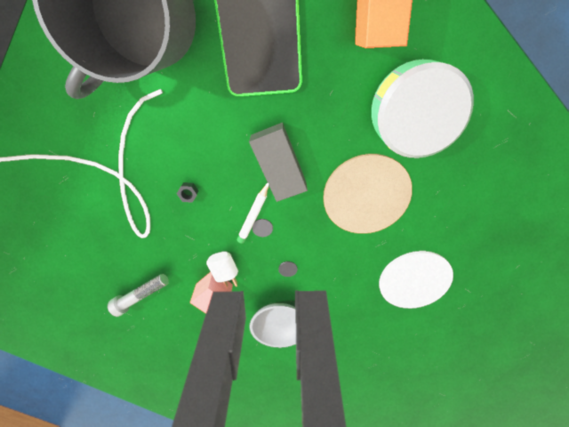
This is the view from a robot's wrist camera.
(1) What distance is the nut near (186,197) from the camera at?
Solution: about 37.6 cm
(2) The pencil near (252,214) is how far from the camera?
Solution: about 38.4 cm
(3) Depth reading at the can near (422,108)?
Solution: about 29.9 cm
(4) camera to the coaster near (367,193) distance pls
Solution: about 37.6 cm
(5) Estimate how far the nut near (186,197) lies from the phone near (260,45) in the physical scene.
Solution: about 17.6 cm
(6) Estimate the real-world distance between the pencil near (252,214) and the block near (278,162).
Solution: about 7.7 cm
